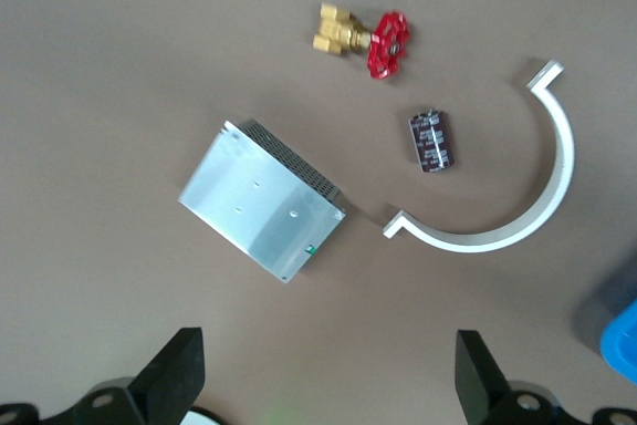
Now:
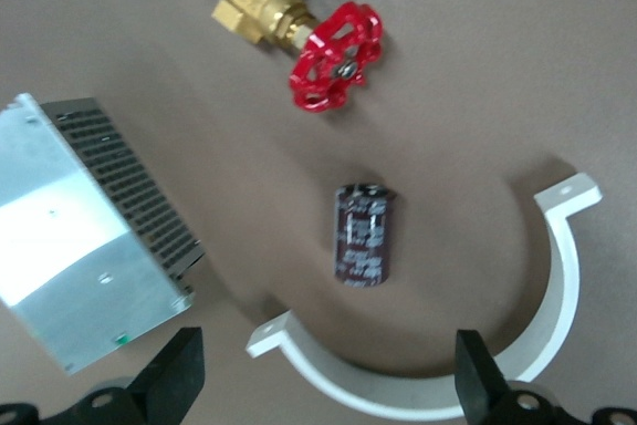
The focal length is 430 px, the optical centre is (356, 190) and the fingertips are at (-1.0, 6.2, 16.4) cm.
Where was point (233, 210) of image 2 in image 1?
[350, 157]
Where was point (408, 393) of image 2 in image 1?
[491, 236]
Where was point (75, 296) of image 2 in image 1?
[279, 230]
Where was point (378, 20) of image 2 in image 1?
[403, 16]
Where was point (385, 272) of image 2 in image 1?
[451, 158]
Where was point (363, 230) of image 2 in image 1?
[430, 135]
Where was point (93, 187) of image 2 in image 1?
[276, 162]
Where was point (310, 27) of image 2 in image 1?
[369, 33]
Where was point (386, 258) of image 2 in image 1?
[449, 149]
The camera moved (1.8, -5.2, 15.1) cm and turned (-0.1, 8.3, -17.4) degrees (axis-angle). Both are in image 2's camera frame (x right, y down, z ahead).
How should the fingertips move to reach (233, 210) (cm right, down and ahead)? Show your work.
In image 1: (350, 157)
Lens distortion: small
With the camera's turn undone = (350, 157) rotated by (0.1, -8.3, 17.4) degrees = (299, 146)
Parallax in x = 299 − 233 = 66 px
Pixels from centre = 299 − 356 = -57 px
Depth = (focal length × move right − pixels from centre × move ahead) / parallax = (430 × 1.8 − (-57) × 15.1) / 66 = (774 − (-860.7)) / 66 = 1634.7 / 66 = 24.8 cm
Right of the camera = (x − centre x) × depth / focal length = (233 − 356) × 24.8 / 430 = -7.1 cm
Down from the camera = (y − centre y) × depth / focal length = (210 − 190) × 24.8 / 430 = 1.2 cm
Offset = (right, down, depth) − fingertips = (-7.1, 1.2, 24.8) − (-1.0, 6.2, 16.4) = (-6.1, -5.0, 8.4) cm
Would the fingertips close on that exact spot? no
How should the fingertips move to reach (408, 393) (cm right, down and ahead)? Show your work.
In image 1: (491, 236)
Lens distortion: small
With the camera's turn undone = (491, 236) rotated by (0.1, -8.3, 17.4) degrees = (407, 262)
Parallax in y = 262 − 393 = -131 px
Pixels from centre = 262 − 190 = 72 px
Depth = (focal length × move down − pixels from centre × move ahead) / parallax = (430 × (-5.2) − 72 × 15.1) / (-131) = (-2236 − 1087.2) / (-131) = -3323.2 / (-131) = 25.4 cm
Right of the camera = (x − centre x) × depth / focal length = (408 − 356) × 25.4 / 430 = 3.1 cm
Down from the camera = (y − centre y) × depth / focal length = (393 − 190) × 25.4 / 430 = 12.0 cm
Offset = (right, down, depth) − fingertips = (3.1, 12.0, 25.4) − (-1.0, 6.2, 16.4) = (4.1, 5.8, 9.0) cm
Would the fingertips close on that exact spot? no
